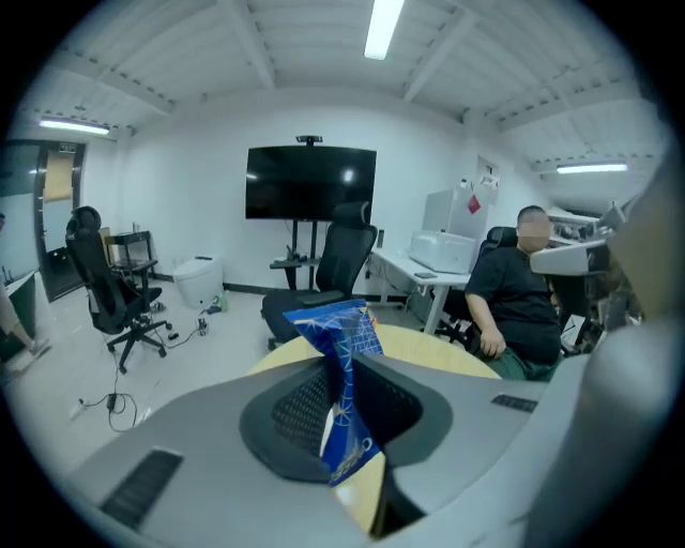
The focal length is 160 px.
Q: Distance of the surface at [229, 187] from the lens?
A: 2.091 m
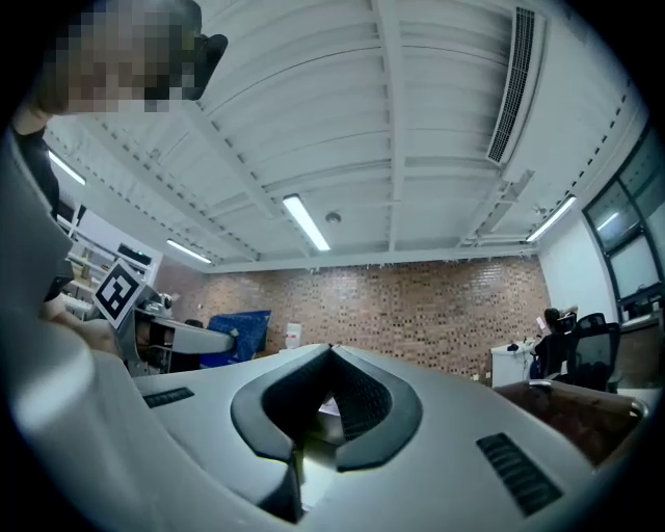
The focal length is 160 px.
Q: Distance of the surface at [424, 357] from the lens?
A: 2.577 m
